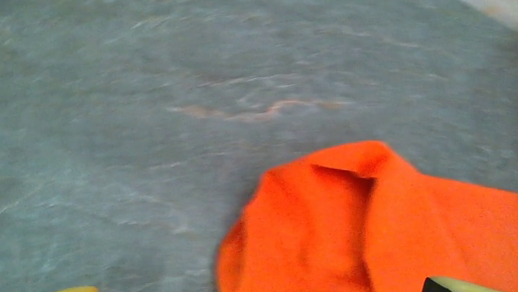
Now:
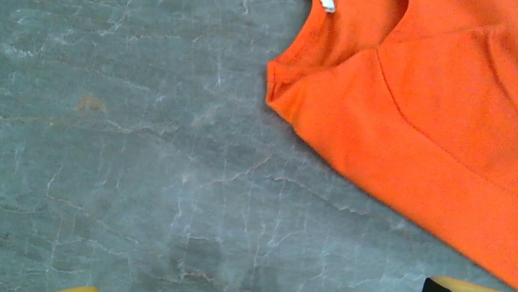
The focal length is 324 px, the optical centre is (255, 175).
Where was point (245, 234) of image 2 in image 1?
[17, 265]
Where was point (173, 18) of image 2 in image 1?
out of view
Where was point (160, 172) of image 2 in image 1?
out of view
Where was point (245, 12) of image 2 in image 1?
[8, 41]
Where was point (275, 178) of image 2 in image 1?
[48, 204]
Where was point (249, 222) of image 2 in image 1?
[21, 252]
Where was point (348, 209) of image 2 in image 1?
[128, 222]
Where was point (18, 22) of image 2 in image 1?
out of view
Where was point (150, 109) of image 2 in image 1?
out of view
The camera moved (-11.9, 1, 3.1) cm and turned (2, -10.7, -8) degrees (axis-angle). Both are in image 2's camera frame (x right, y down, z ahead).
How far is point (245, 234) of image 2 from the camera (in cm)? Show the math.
Same point in image 1: (17, 265)
Lens distortion: small
Without the rotation = (17, 265) rotated by (-2, 10.7, 8) degrees = (89, 240)
Disparity in x = 89 − 245 = -156 px
Pixels from centre = 89 − 255 = -166 px
Depth = (focal length × move right − pixels from centre × move ahead) ÷ disparity = (324 × (-11.9) − (-166) × 3.1) ÷ (-156) = (-3855.6 − (-514.6)) ÷ (-156) = -3341 ÷ (-156) = 21.4 cm
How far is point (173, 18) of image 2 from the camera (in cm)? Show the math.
Same point in image 1: out of view, so can't triangulate
Depth ≈ 23.7 cm
